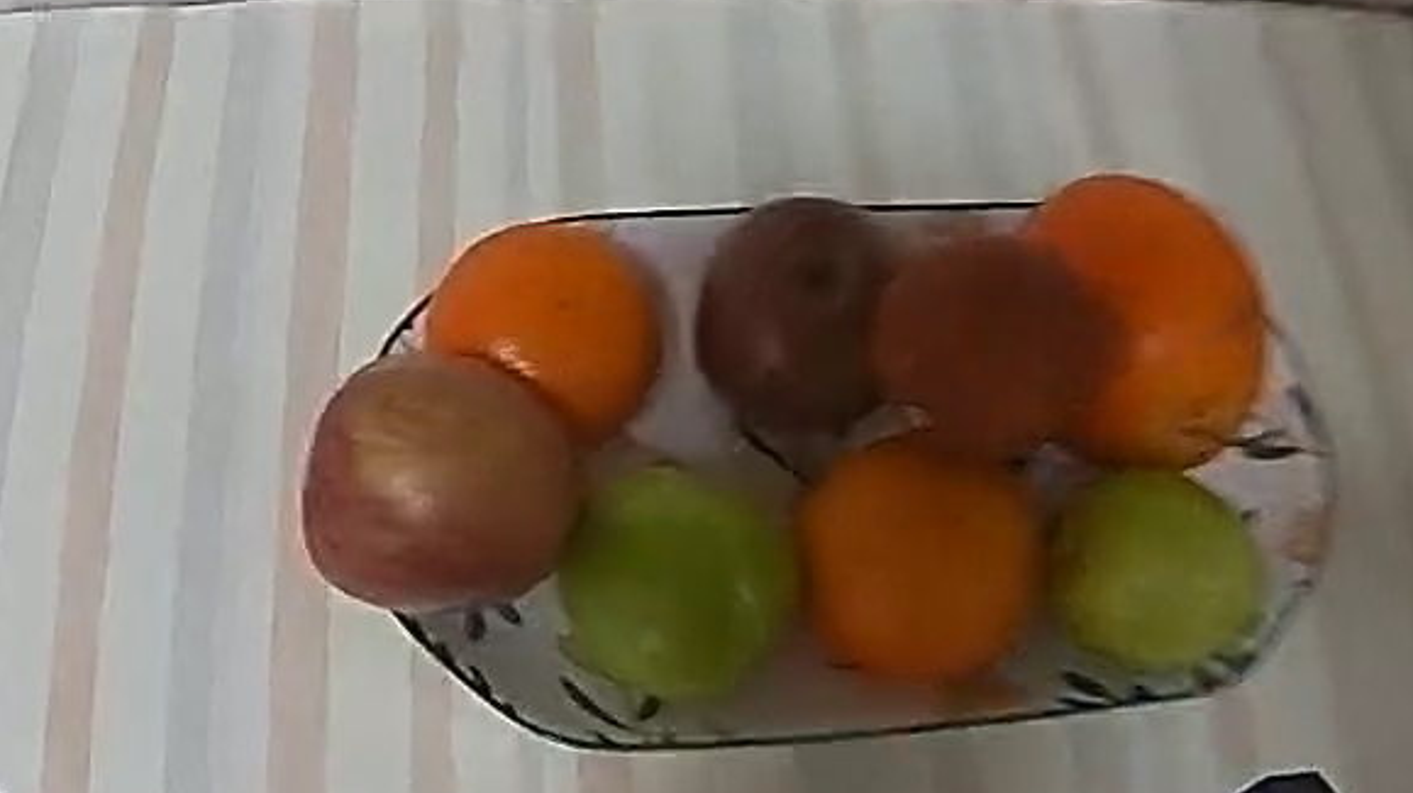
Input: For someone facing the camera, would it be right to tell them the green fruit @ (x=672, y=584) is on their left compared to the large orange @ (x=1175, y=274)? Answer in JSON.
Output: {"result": "no"}
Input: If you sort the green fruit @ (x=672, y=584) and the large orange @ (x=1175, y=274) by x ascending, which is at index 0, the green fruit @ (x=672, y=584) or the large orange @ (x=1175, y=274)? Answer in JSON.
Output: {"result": "the green fruit"}
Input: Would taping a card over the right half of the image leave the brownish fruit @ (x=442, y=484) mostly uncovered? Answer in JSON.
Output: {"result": "yes"}
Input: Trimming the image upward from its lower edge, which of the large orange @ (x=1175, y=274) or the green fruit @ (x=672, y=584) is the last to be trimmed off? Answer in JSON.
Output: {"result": "the large orange"}
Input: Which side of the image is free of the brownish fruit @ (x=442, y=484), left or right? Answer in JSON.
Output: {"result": "right"}
